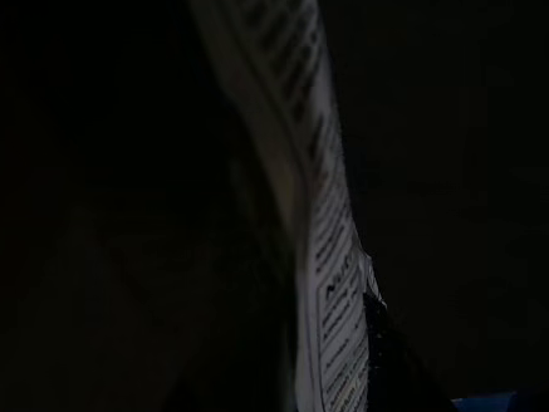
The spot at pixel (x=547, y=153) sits 344 mm from the camera.
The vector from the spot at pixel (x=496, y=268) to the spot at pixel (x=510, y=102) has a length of 112 mm.
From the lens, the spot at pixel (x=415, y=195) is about 340 mm away.
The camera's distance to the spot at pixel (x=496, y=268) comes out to 358 mm.
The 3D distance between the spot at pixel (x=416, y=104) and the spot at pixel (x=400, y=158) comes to 35 mm.
